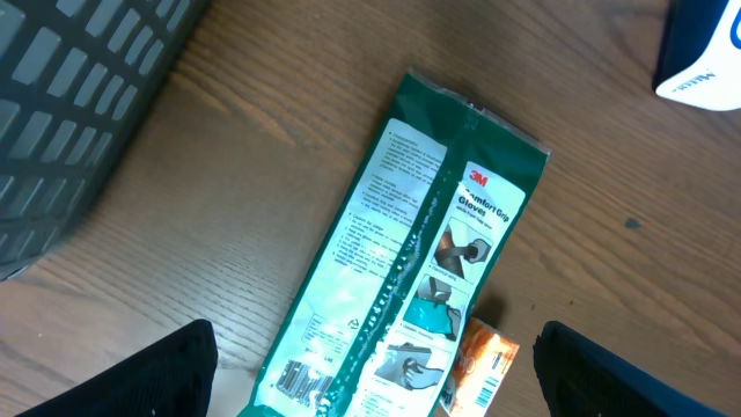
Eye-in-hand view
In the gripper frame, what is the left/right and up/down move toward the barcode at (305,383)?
Left: 0.051 m, then down: 0.169 m
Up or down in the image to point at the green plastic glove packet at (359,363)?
Down
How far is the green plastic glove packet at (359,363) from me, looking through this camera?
0.281 m
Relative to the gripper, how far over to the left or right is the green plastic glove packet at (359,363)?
Left: 0.010 m
